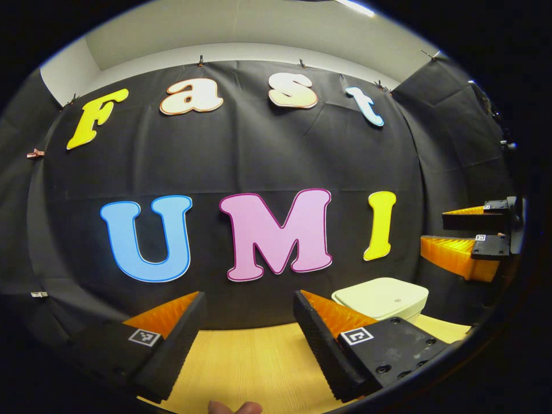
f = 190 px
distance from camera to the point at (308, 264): 24.0 inches
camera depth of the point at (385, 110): 29.5 inches
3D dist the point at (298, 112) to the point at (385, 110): 22.8 inches
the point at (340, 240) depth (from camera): 25.1 inches
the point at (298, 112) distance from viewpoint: 24.7 inches
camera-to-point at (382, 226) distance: 26.8 inches
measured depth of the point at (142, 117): 19.4 inches
